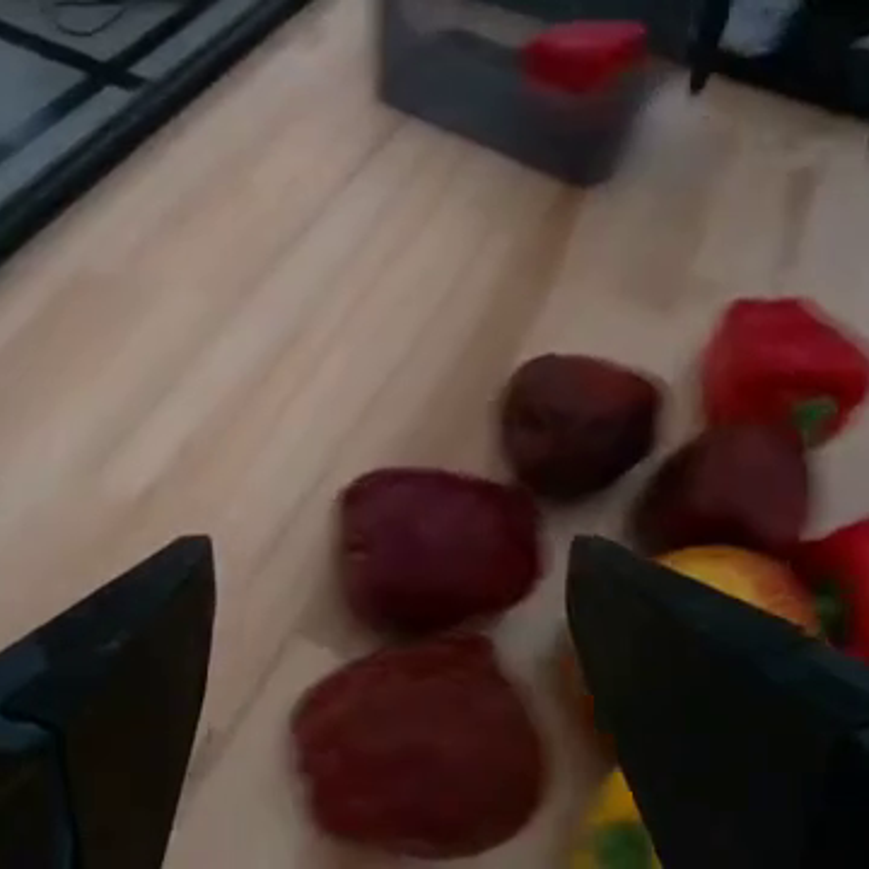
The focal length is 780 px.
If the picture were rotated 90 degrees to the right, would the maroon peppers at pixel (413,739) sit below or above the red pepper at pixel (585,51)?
Above.
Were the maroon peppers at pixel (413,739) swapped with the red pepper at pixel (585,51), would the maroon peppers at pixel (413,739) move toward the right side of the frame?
Yes.
